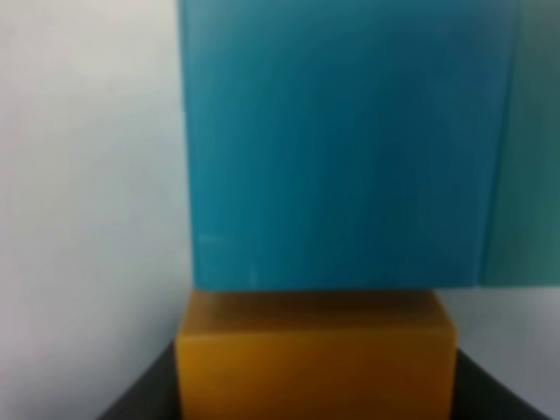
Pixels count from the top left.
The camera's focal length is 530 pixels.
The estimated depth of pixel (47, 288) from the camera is 12.3 centimetres.
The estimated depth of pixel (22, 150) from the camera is 11.4 centimetres.
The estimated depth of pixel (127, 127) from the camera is 11.4 centimetres.
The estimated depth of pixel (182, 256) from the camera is 12.3 centimetres.
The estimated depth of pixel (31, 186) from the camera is 11.6 centimetres.
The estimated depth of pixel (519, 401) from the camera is 9.8 centimetres.
